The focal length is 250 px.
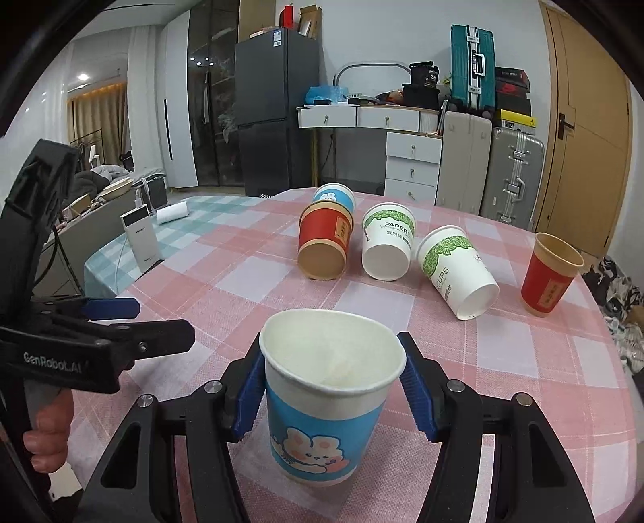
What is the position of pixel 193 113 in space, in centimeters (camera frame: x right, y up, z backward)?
(-146.7, 173.8, -186.4)

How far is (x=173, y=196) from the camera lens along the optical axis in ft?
7.82

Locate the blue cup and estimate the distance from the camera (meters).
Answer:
[326, 398], 0.076 meters

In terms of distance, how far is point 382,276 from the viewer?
28.6 centimetres

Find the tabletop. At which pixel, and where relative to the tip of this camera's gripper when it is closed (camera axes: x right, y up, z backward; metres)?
(226, 282), offset (-0.136, 0.032, -0.164)

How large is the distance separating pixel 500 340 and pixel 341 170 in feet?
7.12

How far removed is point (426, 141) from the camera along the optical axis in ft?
4.19

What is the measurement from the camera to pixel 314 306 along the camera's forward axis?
25.6 centimetres

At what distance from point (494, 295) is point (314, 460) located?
8.71 inches

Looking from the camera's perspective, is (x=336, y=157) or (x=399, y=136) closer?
(x=399, y=136)

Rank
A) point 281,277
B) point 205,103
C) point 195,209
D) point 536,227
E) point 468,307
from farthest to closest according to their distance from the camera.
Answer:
point 205,103, point 536,227, point 195,209, point 281,277, point 468,307

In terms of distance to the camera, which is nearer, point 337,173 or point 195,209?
point 195,209

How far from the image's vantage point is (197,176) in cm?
234.9

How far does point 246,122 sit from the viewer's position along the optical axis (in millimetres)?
1637

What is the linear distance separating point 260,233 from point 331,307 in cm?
21.8

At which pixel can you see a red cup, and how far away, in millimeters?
[324, 248], 263 millimeters

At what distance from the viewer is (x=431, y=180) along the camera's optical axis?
55.42 inches

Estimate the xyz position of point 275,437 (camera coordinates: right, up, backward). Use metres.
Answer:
(-0.027, -0.075, -0.097)

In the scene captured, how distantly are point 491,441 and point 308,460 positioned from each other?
0.14 metres

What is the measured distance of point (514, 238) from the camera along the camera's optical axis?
402mm
